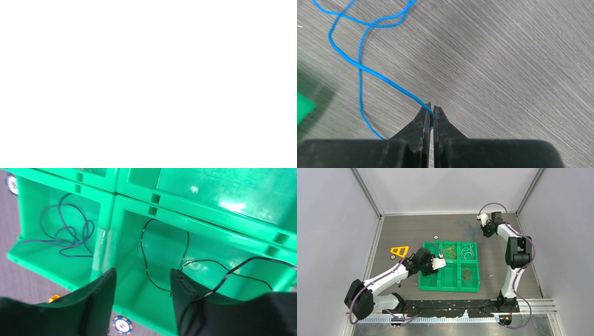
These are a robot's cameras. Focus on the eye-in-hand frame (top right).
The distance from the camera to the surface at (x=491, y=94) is 196 mm.
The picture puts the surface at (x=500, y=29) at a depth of 182 mm.
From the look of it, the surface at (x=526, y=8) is 183 mm from the camera.
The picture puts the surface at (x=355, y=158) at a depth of 31 mm.
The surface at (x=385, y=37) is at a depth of 163 mm.
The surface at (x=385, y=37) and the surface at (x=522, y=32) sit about 132 mm from each other.
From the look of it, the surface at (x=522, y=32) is 187 mm from the camera.
